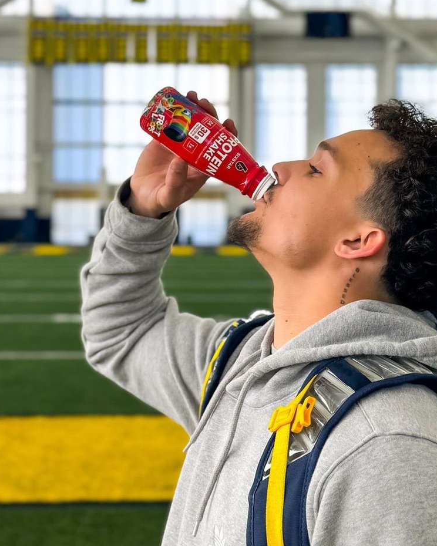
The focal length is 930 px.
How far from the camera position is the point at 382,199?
1.58 m

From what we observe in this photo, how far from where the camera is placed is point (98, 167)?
28837 mm

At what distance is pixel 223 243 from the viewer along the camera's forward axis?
26465 millimetres

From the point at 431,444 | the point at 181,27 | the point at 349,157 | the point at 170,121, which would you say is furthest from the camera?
the point at 181,27

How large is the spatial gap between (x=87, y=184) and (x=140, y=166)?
27.2 m

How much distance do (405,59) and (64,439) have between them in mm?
25357

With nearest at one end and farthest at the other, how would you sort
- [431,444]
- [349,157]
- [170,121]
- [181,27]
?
[431,444] → [349,157] → [170,121] → [181,27]

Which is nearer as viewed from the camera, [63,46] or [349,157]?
[349,157]

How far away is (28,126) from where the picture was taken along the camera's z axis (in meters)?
28.3

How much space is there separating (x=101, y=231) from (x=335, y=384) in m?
1.00

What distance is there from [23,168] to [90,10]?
5.22 meters

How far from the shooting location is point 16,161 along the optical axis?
28.8m

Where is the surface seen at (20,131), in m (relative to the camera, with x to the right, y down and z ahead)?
(-6.10, -4.37, 28.77)

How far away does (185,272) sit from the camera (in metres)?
15.3

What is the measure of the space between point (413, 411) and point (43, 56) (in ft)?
88.2

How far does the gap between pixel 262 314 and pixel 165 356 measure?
262mm

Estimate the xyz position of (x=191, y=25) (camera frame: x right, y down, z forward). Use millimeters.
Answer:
(-782, -7089, 26629)

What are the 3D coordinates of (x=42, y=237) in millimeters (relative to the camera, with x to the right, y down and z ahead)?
(-5383, -1089, 28629)

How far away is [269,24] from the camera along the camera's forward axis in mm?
27873

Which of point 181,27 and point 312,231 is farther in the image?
point 181,27

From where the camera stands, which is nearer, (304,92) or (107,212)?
(107,212)

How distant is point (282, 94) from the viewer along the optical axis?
93.8 ft

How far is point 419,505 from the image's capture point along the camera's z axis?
1177 mm
